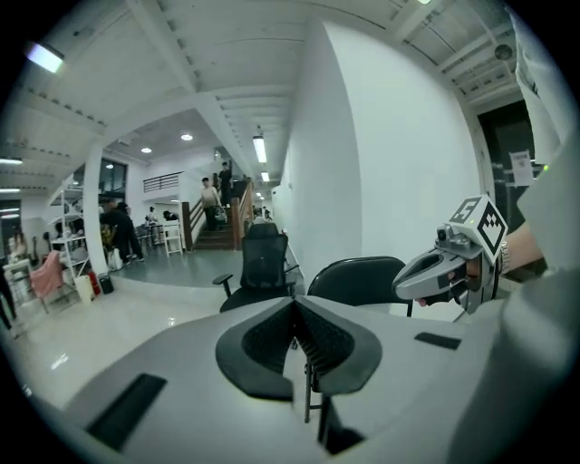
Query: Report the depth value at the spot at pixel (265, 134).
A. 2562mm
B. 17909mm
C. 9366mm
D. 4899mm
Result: A
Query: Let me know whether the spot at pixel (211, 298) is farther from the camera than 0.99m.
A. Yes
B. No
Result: A
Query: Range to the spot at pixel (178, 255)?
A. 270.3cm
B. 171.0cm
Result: A
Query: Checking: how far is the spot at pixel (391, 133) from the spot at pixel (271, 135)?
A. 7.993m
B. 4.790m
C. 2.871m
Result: C
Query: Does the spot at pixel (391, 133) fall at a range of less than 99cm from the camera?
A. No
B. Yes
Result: B
